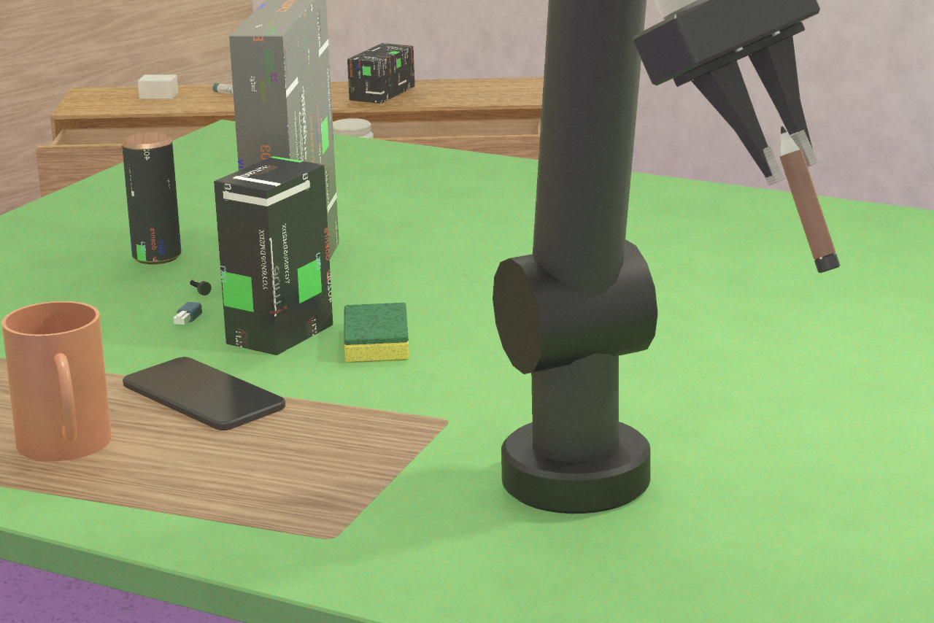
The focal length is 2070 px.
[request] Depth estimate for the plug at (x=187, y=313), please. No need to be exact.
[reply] 206 centimeters
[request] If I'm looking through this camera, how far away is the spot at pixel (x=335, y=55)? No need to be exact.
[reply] 542 centimeters
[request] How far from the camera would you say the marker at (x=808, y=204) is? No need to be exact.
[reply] 129 centimeters
